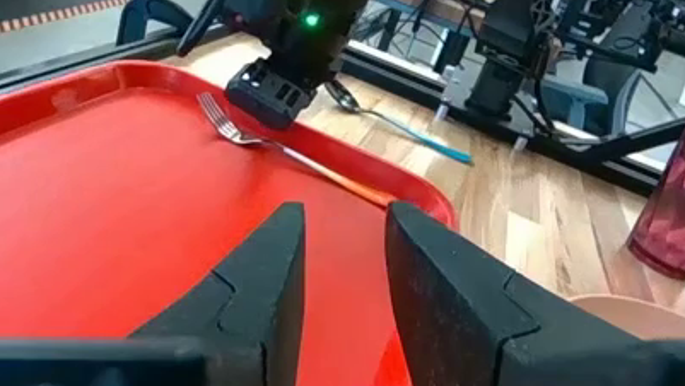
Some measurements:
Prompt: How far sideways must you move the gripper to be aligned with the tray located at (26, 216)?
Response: Left by 18.4 cm.

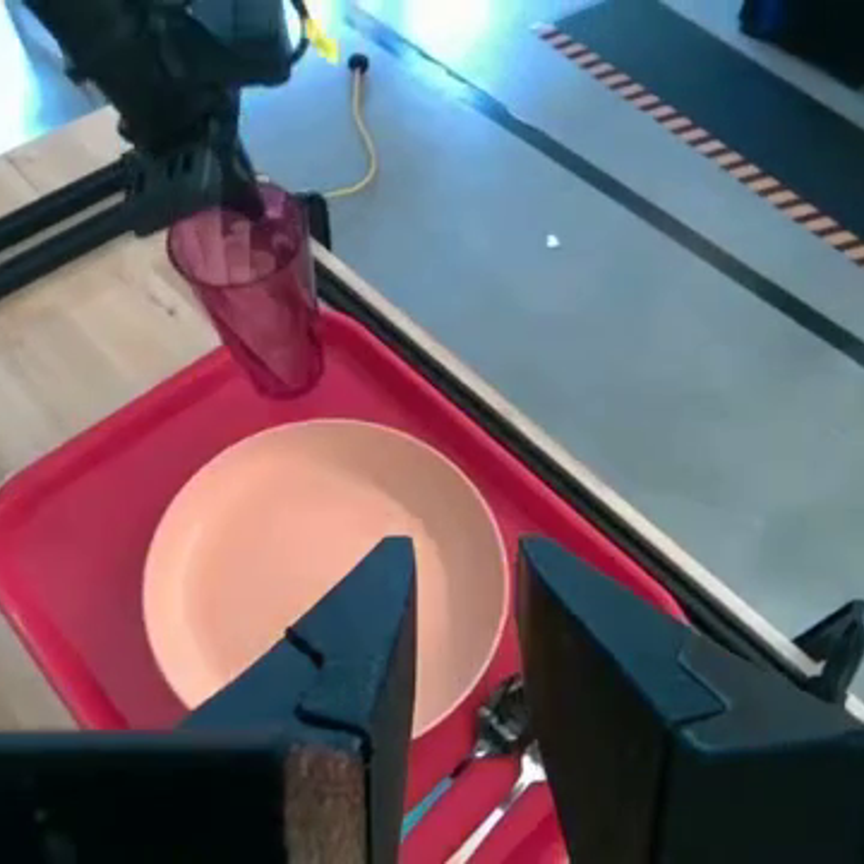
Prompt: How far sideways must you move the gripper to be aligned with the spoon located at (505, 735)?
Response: Right by 5.8 cm.

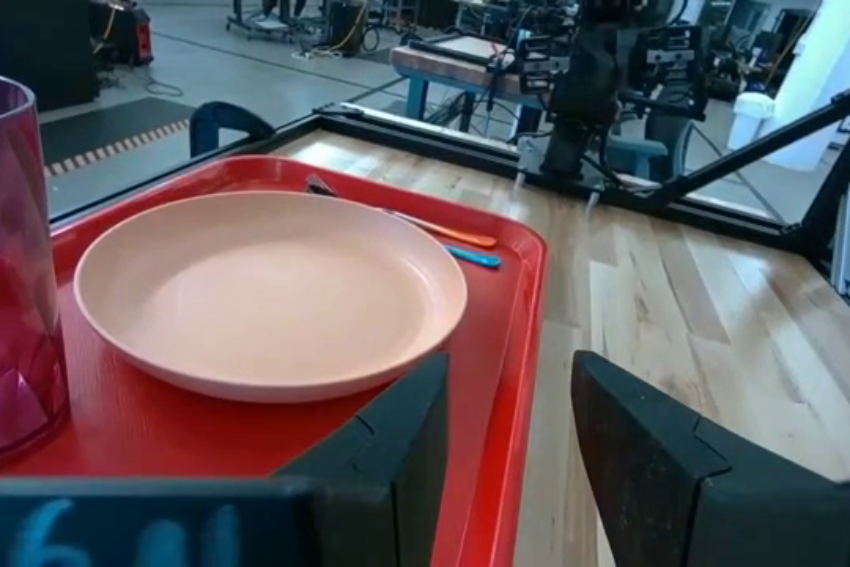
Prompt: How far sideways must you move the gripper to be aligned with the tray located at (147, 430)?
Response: Left by 18.0 cm.

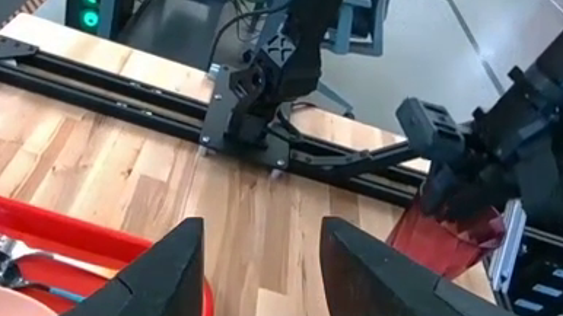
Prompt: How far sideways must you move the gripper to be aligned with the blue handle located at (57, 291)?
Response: Left by 17.0 cm.

